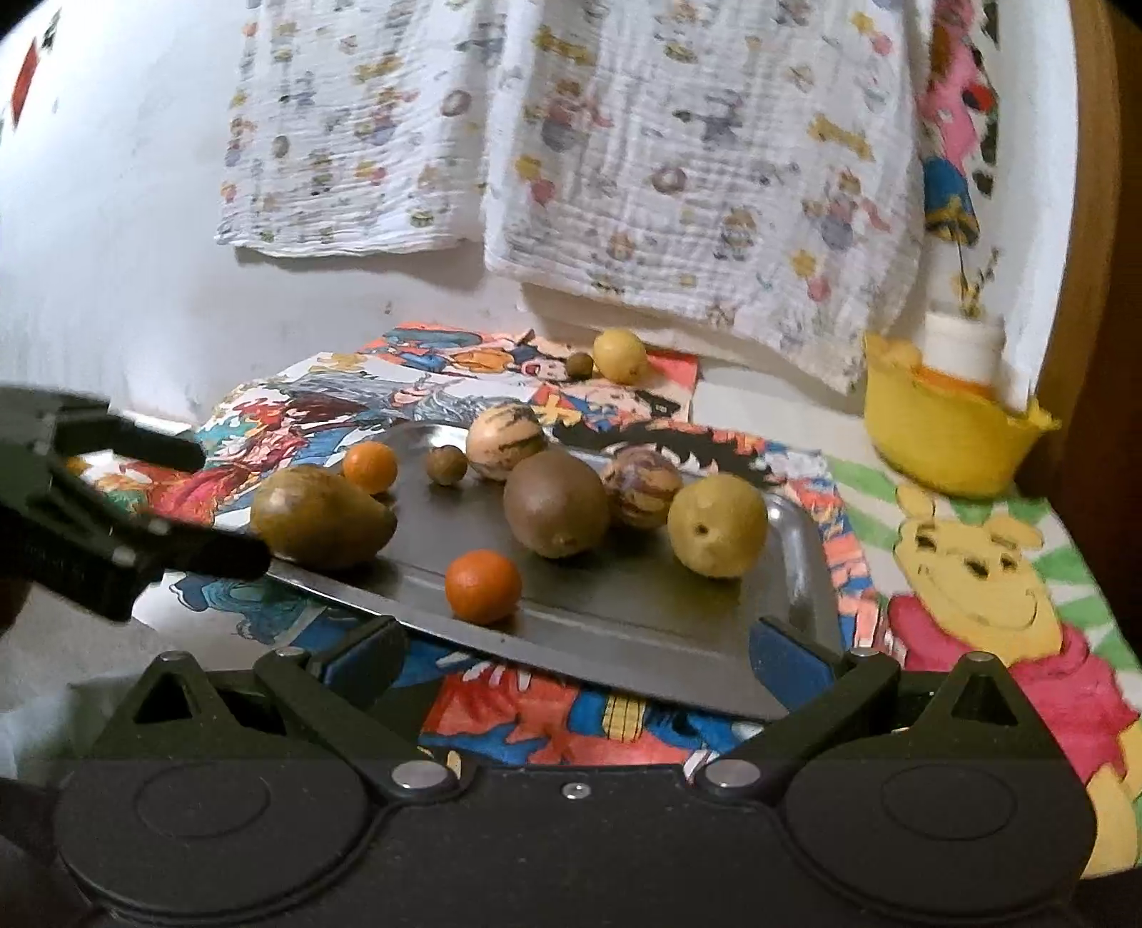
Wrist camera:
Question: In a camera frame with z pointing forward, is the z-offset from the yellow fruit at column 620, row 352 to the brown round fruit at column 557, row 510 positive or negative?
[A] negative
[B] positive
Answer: A

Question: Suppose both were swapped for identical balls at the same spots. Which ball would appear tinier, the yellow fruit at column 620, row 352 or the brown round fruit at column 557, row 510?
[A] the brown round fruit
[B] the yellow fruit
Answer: B

